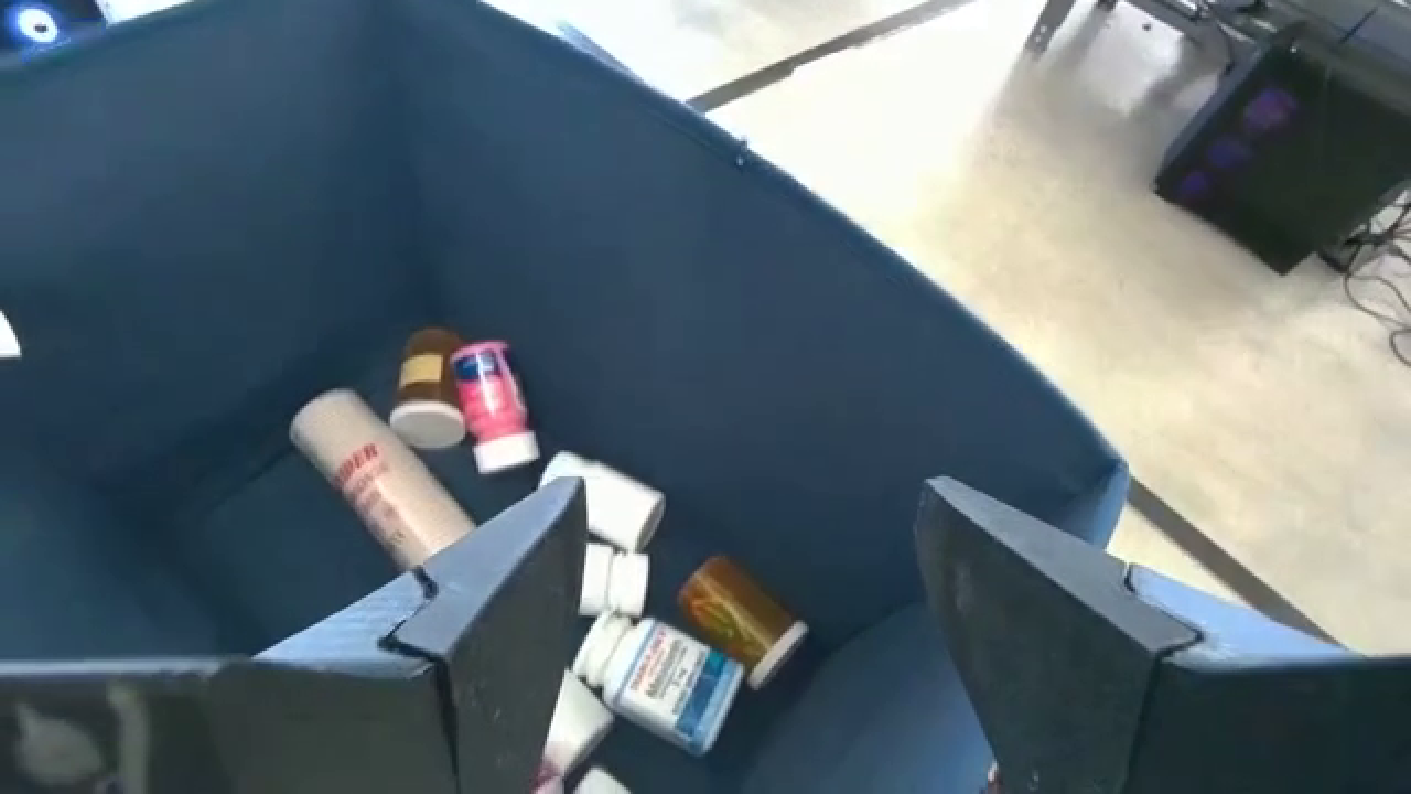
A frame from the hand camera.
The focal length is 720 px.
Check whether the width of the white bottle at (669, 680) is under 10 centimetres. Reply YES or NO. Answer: YES
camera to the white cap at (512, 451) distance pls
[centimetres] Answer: Approximately 43.7 centimetres.
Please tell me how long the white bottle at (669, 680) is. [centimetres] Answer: Probably 8.1 centimetres.
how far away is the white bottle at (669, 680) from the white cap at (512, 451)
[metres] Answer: Approximately 0.164 metres.
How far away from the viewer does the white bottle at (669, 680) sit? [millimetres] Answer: The white bottle at (669, 680) sits about 372 millimetres away.
